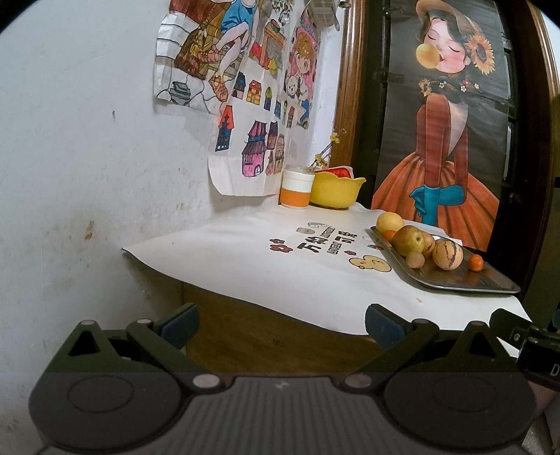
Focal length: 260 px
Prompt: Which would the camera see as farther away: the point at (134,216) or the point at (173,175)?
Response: The point at (173,175)

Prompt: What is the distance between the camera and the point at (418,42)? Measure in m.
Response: 0.804 m

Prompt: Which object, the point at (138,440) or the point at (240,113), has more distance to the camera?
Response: The point at (240,113)

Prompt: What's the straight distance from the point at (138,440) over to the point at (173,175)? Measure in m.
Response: 0.336 m

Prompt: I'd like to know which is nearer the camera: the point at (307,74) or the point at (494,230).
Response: The point at (307,74)

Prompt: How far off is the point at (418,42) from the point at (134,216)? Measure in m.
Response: 1.311 m

